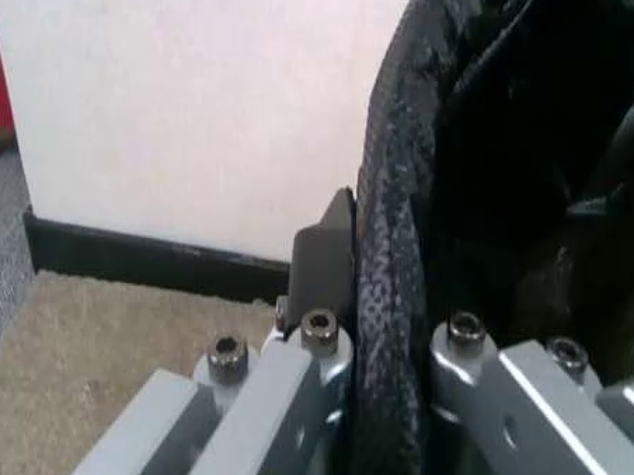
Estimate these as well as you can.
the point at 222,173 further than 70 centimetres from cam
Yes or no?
No.
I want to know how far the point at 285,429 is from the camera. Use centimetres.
Approximately 7.4 centimetres.
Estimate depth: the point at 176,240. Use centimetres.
Approximately 53.8 centimetres.
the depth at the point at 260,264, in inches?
Approximately 21.4 inches.
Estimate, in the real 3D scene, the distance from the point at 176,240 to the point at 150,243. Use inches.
Approximately 1.2 inches.
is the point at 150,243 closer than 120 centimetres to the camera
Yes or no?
Yes.
